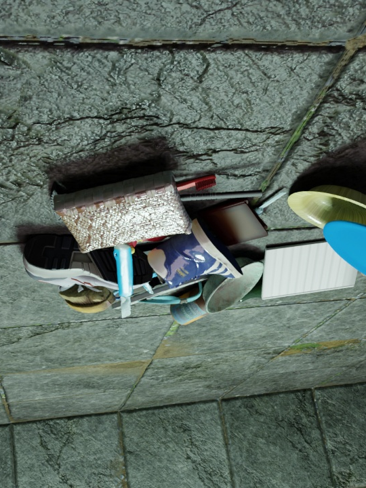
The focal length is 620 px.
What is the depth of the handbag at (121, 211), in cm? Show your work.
Edge pixels: (63, 223), (180, 198)
Physical span parallel to the image plane ≈ 17.8 cm
Apparent span = √((180 - 63)² + (223 - 198)²) = 120 px
Distance = focal length · physical span / apparent span = 620 · 17.8 / 120 = 92.0 cm
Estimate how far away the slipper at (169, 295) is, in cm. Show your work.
Edge pixels: (131, 299), (203, 288)
Physical span parallel to the image plane ≈ 15.8 cm
Apparent span = √((203 - 131)² + (299 - 288)²) = 73 px
Distance = focal length · physical span / apparent span = 620 · 15.8 / 73 = 134.2 cm
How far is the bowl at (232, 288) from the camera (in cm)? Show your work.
Edge pixels: (204, 302), (263, 263)
Physical span parallel to the image plane ≈ 15.0 cm
Apparent span = √((263 - 204)² + (302 - 263)²) = 71 px
Distance = focal length · physical span / apparent span = 620 · 15.0 / 71 = 131.0 cm
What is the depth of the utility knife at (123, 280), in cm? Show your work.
Edge pixels: (123, 243), (123, 318)
Physical span parallel to the image plane ≈ 12.9 cm
Apparent span = 318 - 243 = 75 px
Distance = focal length · physical span / apparent span = 620 · 12.9 / 75 = 106.6 cm
